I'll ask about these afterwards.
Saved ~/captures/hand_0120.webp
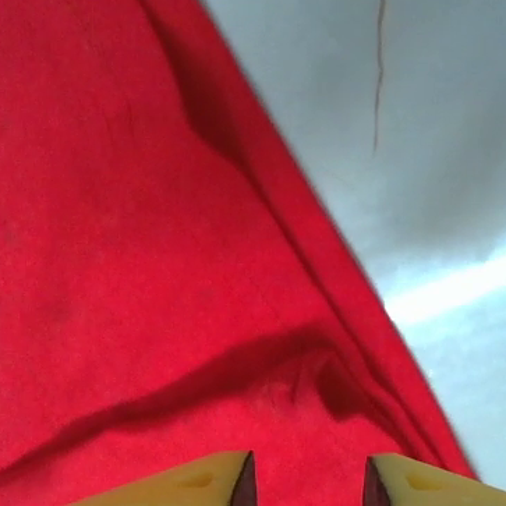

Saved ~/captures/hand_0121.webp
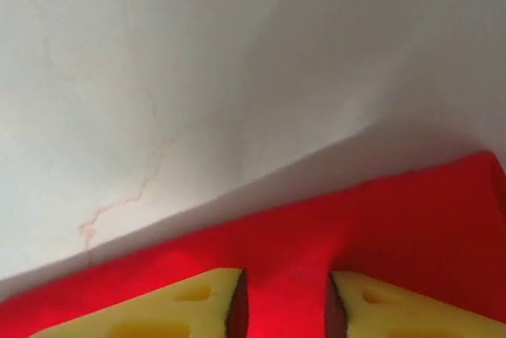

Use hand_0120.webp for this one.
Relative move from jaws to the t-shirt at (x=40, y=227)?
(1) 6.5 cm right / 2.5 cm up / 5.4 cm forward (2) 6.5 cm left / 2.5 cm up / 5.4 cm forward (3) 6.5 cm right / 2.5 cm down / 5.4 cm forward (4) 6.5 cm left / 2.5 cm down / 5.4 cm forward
2
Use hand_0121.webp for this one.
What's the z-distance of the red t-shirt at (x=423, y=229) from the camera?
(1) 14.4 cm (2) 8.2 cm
2
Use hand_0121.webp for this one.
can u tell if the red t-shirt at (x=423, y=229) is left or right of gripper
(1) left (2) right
2
